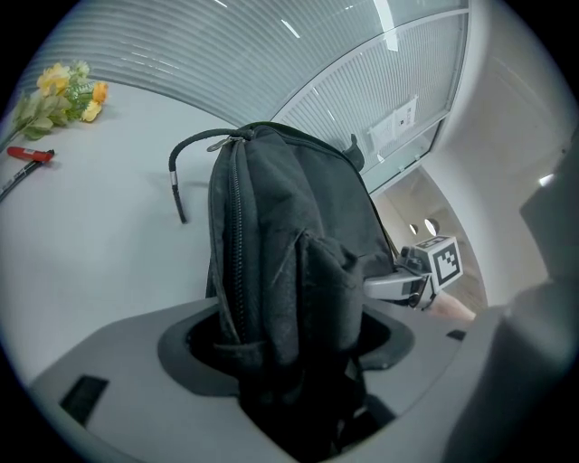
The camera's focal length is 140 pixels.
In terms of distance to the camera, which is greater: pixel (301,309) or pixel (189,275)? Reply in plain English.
Pixel (189,275) is more distant.
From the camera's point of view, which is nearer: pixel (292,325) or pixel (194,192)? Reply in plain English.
It's pixel (292,325).
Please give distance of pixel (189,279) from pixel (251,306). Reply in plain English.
I'd say 103 millimetres.
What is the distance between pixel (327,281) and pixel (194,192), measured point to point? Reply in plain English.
roughly 221 millimetres
